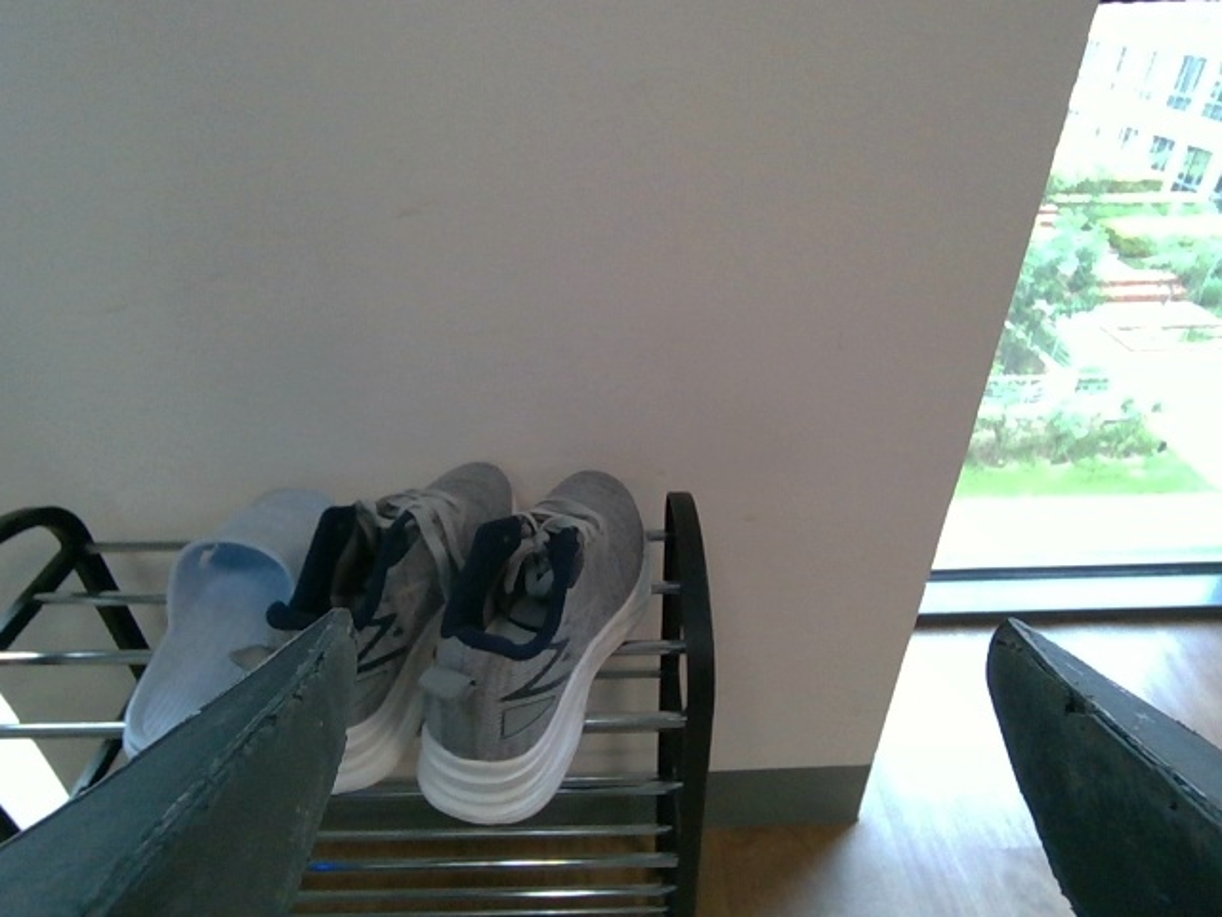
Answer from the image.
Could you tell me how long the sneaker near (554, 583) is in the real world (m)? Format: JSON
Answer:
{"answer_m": 0.252}
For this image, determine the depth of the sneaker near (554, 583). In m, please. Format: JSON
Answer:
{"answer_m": 0.443}
